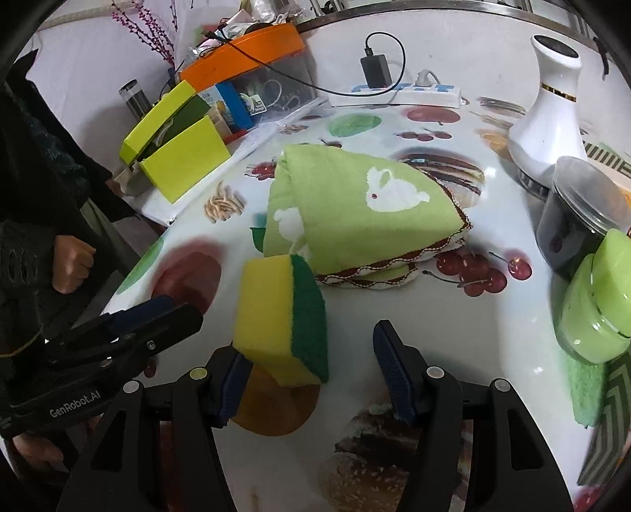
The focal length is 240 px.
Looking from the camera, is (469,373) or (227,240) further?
(227,240)

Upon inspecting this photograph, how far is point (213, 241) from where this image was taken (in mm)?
222

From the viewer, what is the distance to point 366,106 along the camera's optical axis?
14.12 inches

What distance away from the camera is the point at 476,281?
0.399 feet

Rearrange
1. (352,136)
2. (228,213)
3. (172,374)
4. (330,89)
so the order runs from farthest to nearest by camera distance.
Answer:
(330,89)
(352,136)
(228,213)
(172,374)

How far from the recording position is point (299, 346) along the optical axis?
0.09 m

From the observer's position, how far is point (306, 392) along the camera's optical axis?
117 mm

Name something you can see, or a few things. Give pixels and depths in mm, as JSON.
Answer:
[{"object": "towel", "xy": [354, 208], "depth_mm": 141}, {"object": "sponge", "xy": [276, 315], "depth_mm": 87}]

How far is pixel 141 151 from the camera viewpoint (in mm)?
295

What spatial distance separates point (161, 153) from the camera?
309 mm

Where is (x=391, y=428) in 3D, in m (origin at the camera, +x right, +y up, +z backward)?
(0.037, -0.078, -0.092)

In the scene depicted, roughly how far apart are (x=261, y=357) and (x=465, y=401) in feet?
0.25

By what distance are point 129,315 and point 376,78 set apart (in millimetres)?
493

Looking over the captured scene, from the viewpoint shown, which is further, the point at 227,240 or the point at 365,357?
the point at 227,240

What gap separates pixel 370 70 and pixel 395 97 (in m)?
0.07

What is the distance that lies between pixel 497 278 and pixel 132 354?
0.667 feet

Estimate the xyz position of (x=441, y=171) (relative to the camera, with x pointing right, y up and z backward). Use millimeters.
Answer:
(117, 86, -190)

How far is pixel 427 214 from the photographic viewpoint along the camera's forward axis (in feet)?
0.45
